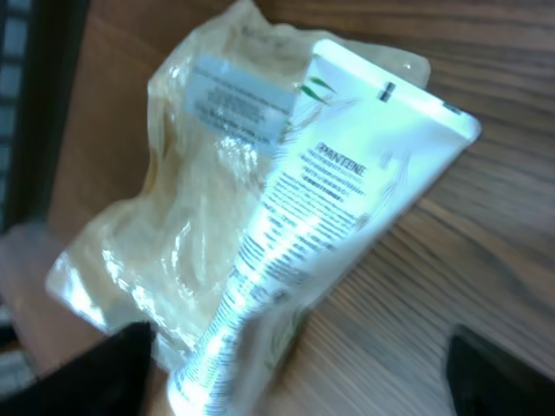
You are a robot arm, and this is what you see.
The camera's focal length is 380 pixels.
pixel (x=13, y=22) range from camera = 30.2cm
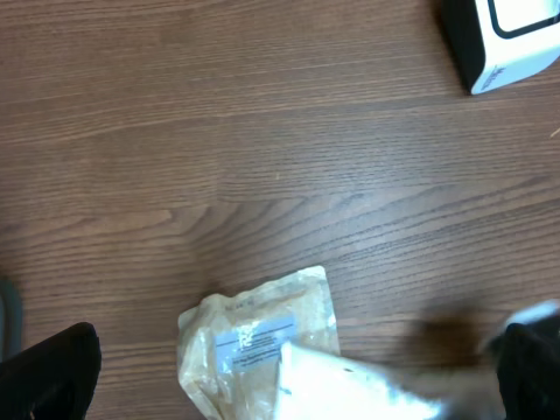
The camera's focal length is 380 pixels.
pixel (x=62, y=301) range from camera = 36.2cm
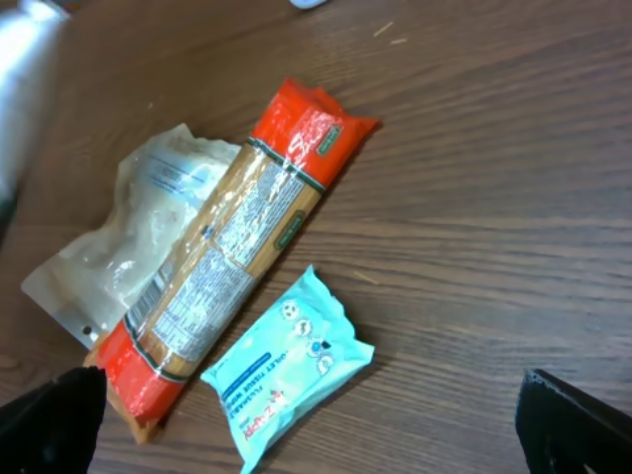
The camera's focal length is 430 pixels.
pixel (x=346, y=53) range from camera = 36.7cm
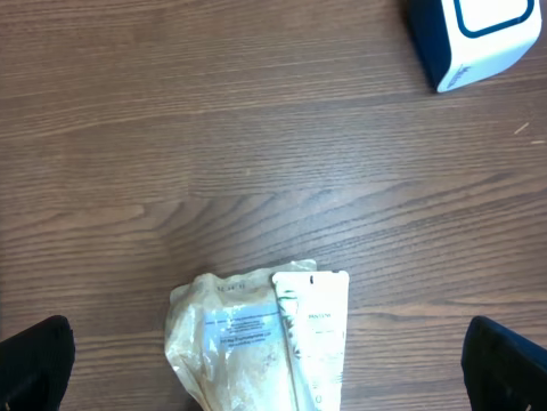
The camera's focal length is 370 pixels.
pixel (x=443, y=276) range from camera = 36.5cm
